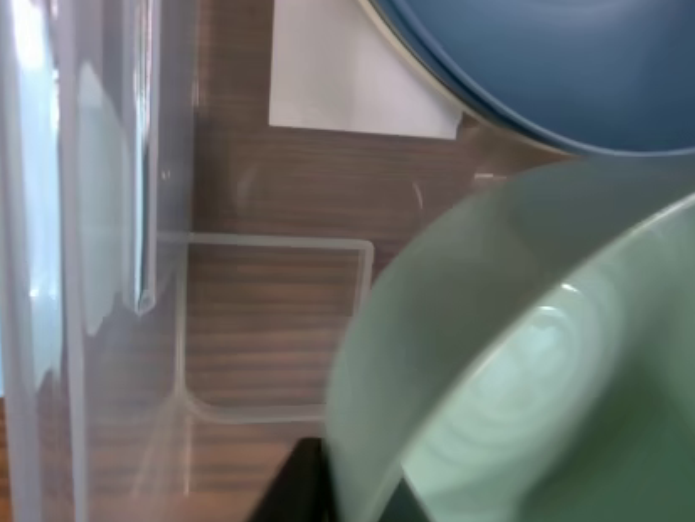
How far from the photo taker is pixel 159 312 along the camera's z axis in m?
0.198

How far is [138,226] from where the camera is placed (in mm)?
187

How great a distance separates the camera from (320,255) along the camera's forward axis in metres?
0.206

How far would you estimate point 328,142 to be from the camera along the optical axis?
7.68 inches

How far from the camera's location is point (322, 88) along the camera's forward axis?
188 mm

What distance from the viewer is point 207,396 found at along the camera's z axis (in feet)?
0.697

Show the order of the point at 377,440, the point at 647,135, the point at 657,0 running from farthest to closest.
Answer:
the point at 657,0 → the point at 647,135 → the point at 377,440

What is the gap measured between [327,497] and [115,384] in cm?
14.7

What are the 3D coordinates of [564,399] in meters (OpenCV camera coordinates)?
(0.052, 0.033, 0.129)

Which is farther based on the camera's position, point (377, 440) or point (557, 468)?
point (557, 468)

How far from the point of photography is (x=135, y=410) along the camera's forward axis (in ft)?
0.677

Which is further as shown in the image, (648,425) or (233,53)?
(233,53)

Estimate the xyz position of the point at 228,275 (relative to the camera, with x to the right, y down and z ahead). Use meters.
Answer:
(-0.044, 0.005, 0.200)

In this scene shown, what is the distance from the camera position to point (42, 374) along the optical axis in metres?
0.194

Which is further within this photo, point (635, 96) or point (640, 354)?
point (635, 96)

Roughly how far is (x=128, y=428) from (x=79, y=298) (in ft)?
0.181

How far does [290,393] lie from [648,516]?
130mm

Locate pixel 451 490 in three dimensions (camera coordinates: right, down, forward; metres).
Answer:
(0.025, 0.055, 0.129)

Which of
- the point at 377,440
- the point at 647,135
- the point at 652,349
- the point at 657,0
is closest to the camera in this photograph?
the point at 377,440

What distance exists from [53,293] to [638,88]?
0.682 ft

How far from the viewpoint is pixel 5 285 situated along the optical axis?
0.182 meters

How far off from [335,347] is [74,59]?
135 mm

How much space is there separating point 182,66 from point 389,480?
0.154 m
